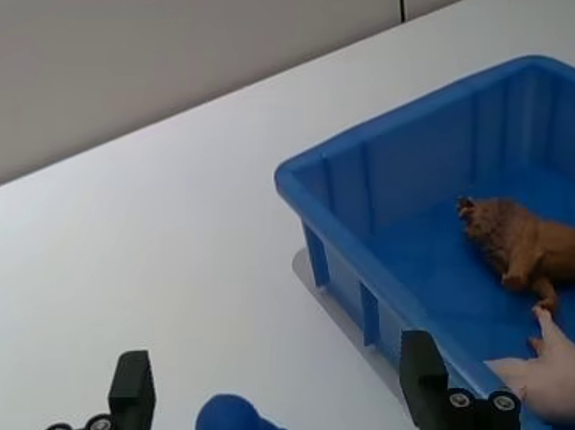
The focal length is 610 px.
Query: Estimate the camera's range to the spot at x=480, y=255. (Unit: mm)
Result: 329
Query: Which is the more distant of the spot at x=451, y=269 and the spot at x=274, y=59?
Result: spot at x=274, y=59
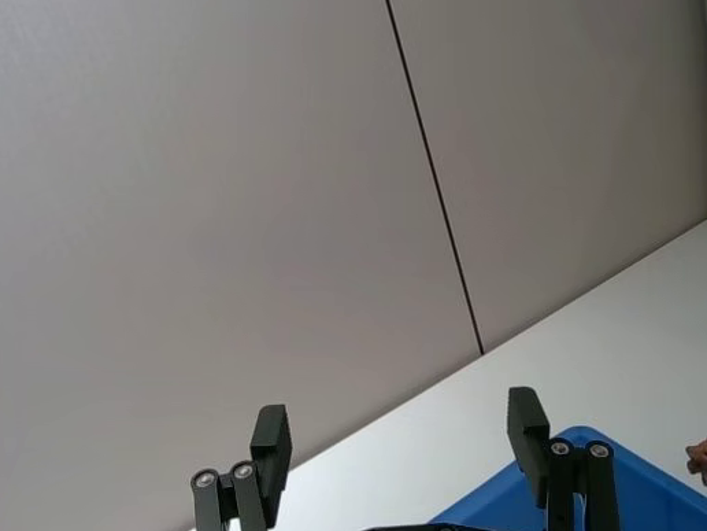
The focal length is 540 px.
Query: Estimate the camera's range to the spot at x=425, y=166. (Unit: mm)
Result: 533
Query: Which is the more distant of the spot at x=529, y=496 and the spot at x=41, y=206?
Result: spot at x=41, y=206
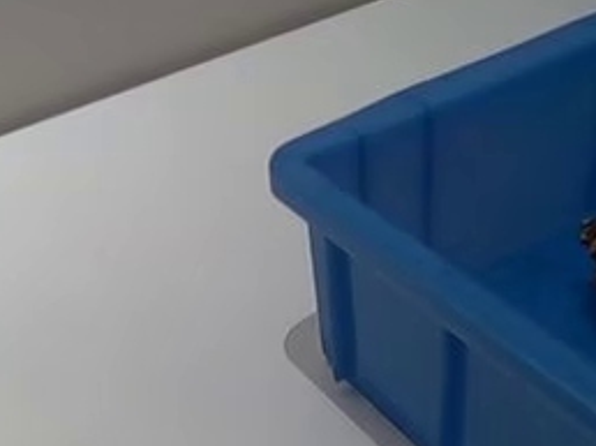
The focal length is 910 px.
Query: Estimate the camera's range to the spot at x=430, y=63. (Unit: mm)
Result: 450
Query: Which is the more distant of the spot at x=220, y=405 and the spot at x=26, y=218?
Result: spot at x=26, y=218
